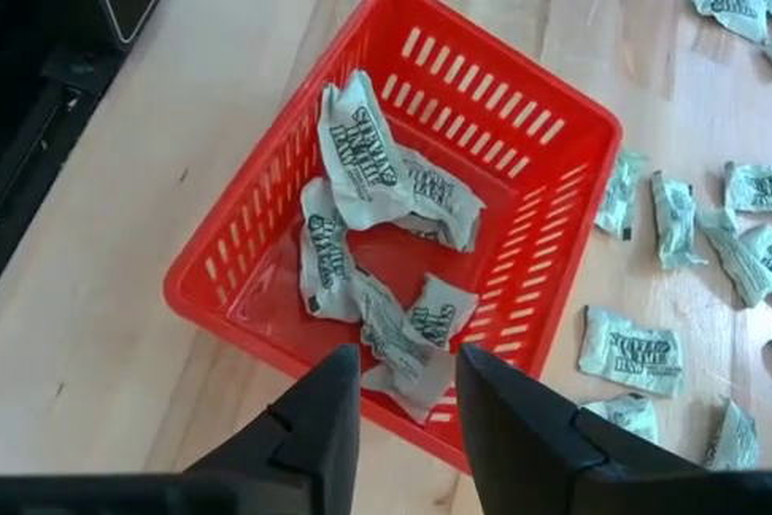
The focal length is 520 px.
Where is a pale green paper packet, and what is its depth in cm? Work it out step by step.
Location: (671, 191)
Endpoints: (665, 178), (684, 264)
Apparent span = sqrt((684 - 665)**2 + (264 - 178)**2) = 88 px
Real span ~ 4.7 cm
Depth = focal length * real span / apparent span = 520 * 4.7 / 88 = 27.8 cm
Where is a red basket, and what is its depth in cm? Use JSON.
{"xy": [497, 121], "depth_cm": 22.5}
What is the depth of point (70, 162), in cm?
20.0
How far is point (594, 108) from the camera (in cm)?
20.4
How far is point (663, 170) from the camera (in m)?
0.283
